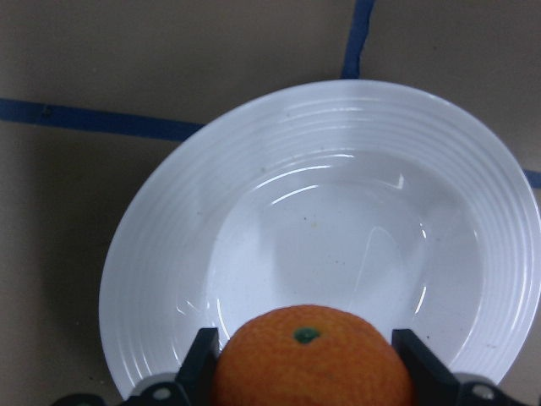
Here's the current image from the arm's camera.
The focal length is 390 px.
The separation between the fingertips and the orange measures 2.0 centimetres.
